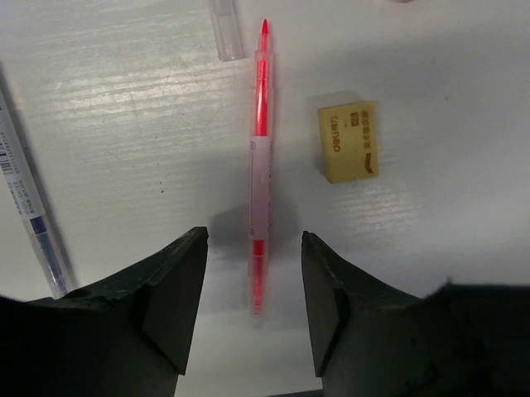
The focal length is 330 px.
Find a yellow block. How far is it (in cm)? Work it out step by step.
Pixel: (348, 141)
Edge pixels: (346, 104), (354, 179)
Apparent size = sqrt((354 - 346)^2 + (179 - 104)^2) = 75 px
Actual size: about 3.2 cm
Distance from the camera = focal length * actual size / apparent size = 330 * 3.2 / 75 = 14.1 cm
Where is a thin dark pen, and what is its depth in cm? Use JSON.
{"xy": [29, 208], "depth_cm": 15.1}
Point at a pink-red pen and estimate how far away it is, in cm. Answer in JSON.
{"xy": [261, 165], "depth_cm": 14.8}
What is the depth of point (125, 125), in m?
0.14
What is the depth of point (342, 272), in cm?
9.3
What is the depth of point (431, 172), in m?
0.15
